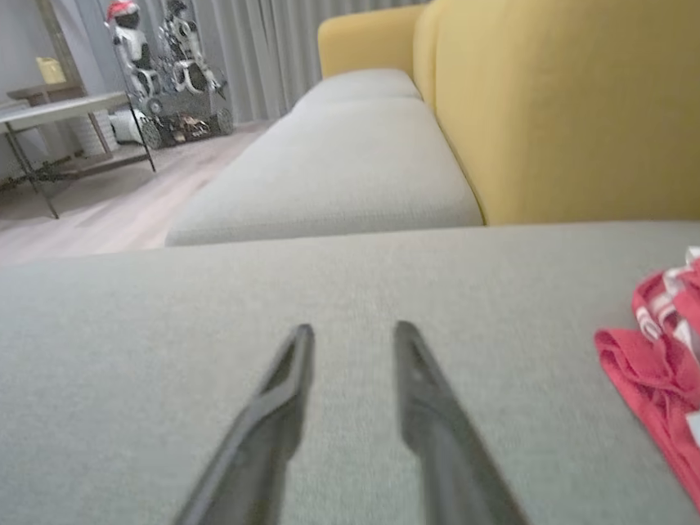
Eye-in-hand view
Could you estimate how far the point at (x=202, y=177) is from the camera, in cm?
I'd say 231.6 cm.

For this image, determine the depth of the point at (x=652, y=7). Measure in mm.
Estimated at 443 mm.

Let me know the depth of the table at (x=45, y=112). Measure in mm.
The depth is 1867 mm.

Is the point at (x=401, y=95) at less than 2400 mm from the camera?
Yes

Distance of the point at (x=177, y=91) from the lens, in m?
Approximately 3.248 m.

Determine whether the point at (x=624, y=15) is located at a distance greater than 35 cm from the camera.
Yes

